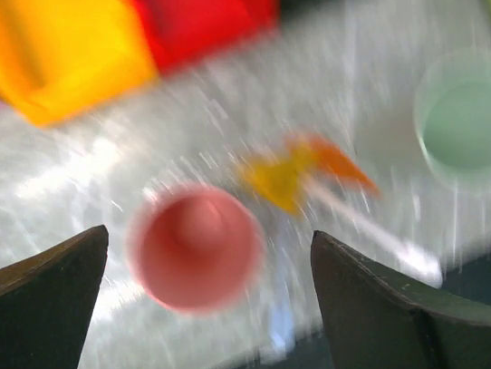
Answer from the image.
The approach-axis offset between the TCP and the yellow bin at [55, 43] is 0.249 m.
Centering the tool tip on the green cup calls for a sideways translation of 0.202 m to the right.
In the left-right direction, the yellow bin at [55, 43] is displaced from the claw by 0.160 m to the left.
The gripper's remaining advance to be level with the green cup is 0.165 m.
